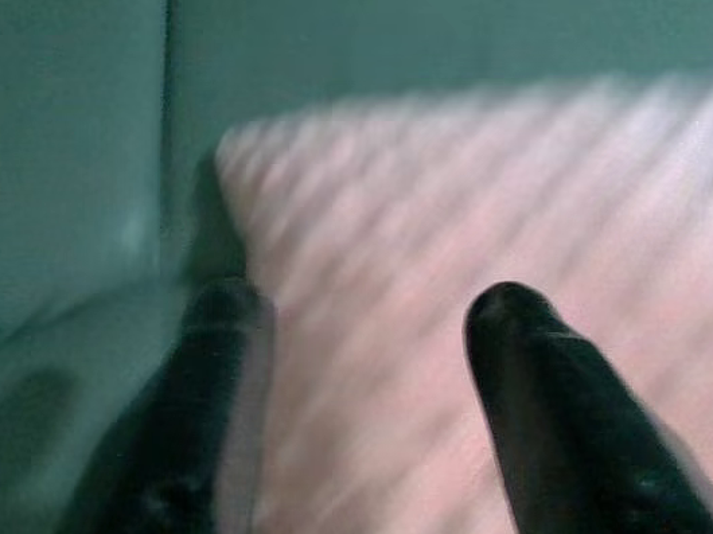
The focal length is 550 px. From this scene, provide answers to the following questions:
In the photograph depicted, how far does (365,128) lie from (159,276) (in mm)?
126

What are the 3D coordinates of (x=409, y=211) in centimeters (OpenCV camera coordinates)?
(1.8, -1.8, 18.6)

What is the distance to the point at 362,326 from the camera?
167mm

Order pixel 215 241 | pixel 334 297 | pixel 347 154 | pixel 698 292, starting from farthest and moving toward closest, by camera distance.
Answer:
pixel 215 241 → pixel 347 154 → pixel 334 297 → pixel 698 292

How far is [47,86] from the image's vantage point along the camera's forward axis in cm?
28.4

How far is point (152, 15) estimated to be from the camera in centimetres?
31.9

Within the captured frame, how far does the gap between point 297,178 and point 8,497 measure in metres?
0.17

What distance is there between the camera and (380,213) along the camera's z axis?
0.622ft

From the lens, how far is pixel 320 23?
12.44 inches

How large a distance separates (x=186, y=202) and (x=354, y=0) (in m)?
0.16

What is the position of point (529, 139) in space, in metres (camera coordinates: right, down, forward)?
(0.059, -0.043, 0.187)

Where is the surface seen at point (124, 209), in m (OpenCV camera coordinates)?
(-0.116, -0.029, 0.268)

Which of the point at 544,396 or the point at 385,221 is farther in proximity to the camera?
the point at 385,221

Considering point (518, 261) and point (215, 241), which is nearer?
point (518, 261)

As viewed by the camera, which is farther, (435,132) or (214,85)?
(214,85)

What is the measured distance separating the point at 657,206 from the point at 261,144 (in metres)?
0.18

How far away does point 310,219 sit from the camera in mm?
202

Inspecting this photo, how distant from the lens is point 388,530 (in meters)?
0.14

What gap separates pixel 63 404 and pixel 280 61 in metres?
0.21

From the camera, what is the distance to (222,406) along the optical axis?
6.5 cm

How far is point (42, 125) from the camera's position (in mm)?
274

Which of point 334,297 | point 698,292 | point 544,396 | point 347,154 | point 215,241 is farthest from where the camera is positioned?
point 215,241

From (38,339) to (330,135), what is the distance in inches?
6.49
